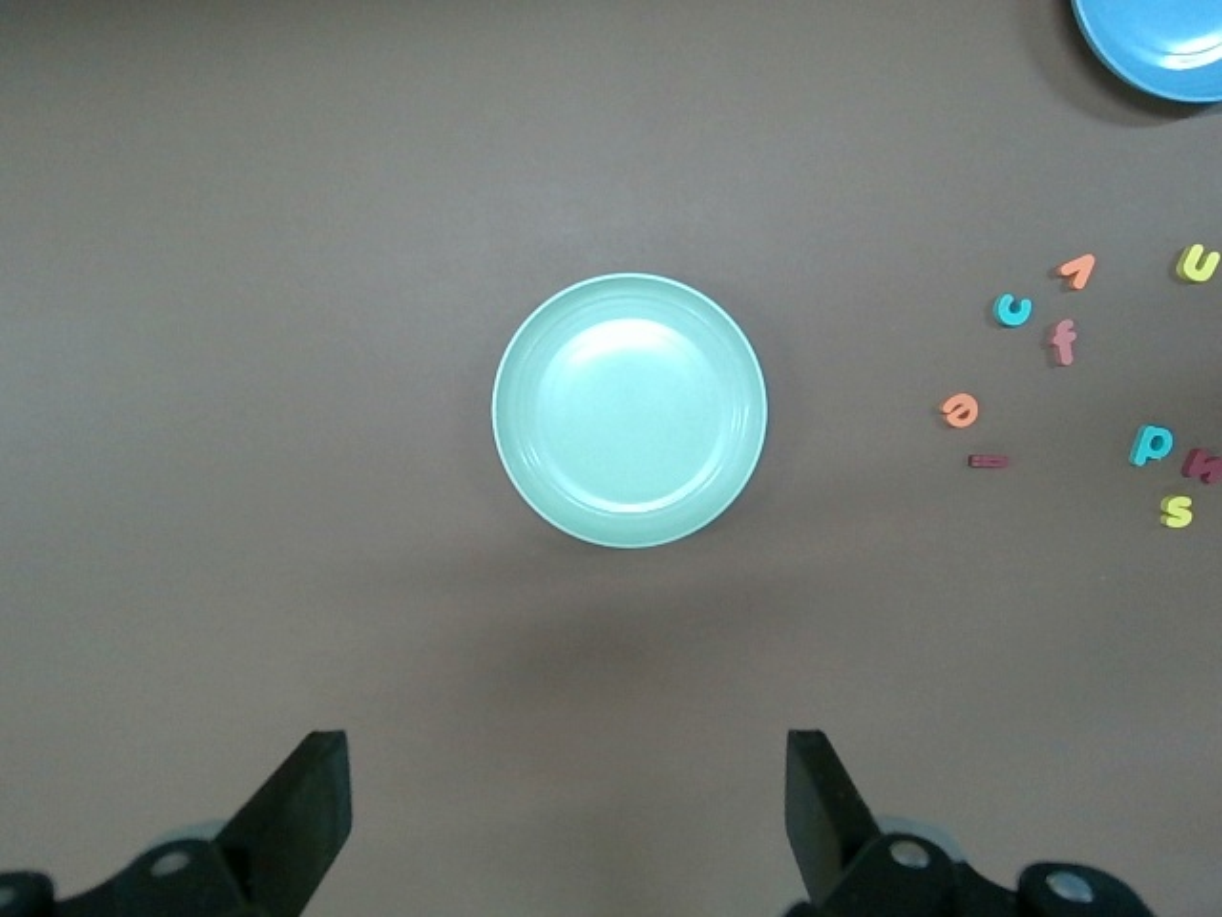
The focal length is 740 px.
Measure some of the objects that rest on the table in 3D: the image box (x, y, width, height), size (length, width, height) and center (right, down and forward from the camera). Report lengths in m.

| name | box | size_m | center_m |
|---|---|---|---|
| mint green plate | [493, 273, 275, 275] | [0.194, 0.193, 0.020] | [0.013, -0.033, 0.549] |

